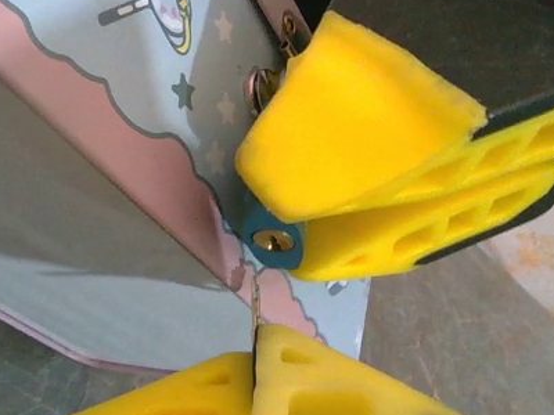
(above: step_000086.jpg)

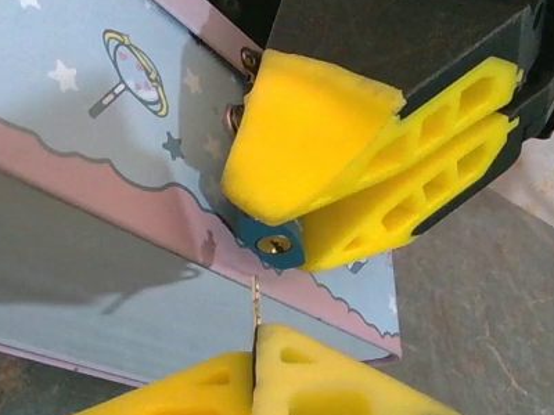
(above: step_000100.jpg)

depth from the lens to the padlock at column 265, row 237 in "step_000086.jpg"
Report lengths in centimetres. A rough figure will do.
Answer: 10 centimeters.
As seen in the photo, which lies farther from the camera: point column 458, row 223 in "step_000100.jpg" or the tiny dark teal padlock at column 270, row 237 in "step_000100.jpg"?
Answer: Point column 458, row 223 in "step_000100.jpg".
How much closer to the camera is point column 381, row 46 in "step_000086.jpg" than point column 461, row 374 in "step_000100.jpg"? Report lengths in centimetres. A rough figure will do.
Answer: 27 centimeters.
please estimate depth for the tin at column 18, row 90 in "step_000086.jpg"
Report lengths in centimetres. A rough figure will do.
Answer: 7 centimeters.
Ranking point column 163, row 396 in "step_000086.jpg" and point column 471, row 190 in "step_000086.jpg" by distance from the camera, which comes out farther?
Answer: Point column 471, row 190 in "step_000086.jpg".
